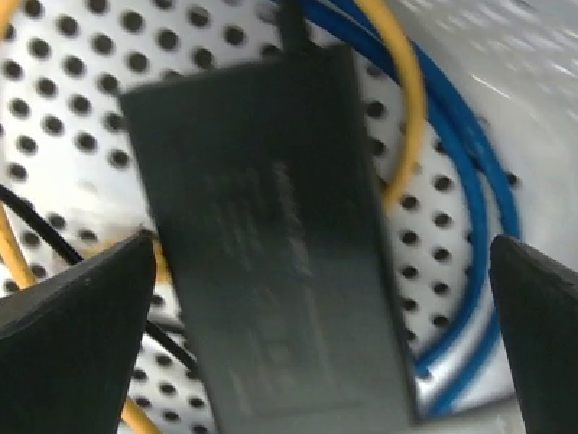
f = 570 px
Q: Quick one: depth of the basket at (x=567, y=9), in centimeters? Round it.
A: Around 9 centimeters
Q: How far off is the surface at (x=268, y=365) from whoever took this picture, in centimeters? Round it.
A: Around 16 centimeters
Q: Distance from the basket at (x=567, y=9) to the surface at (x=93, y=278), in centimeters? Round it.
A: Around 10 centimeters
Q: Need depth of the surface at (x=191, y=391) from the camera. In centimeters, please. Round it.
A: Around 22 centimeters
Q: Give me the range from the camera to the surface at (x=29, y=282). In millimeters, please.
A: Around 198 millimeters
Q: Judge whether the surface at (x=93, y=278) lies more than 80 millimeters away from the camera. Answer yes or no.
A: Yes
